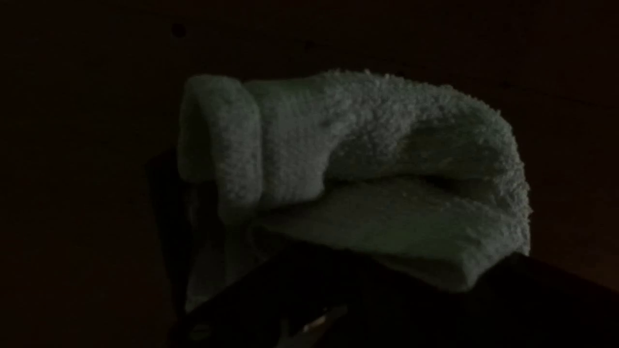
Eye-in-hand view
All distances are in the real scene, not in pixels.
The spot at pixel [135, 255] to the spot at pixel [43, 314], how far?
=> Approx. 10.1cm
Report the depth value at the spot at pixel [109, 51].
=> Approx. 24.5cm
What's the range from the camera to the spot at pixel [96, 211]?
=> Approx. 27.9cm
what is distance of the spot at pixel [43, 314] to the camera
=> Approx. 30.4cm
How far is the spot at pixel [59, 172] from me, looking through this camera?
=> Approx. 26.9cm
How far are the spot at pixel [549, 157] and the spot at pixel [96, 211] from each other?
=> Approx. 35.8cm
